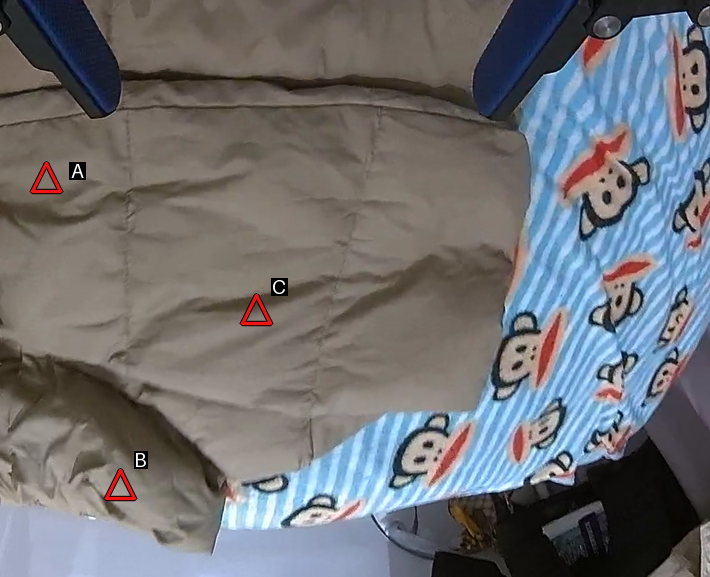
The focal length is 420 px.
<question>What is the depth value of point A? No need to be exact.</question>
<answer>Looks like 16 centimeters.</answer>
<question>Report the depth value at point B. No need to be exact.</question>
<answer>Around 25 centimeters.</answer>
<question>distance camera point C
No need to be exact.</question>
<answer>Somewhere near 22 centimeters.</answer>
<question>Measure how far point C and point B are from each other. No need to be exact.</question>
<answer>It comes to 19 centimeters.</answer>
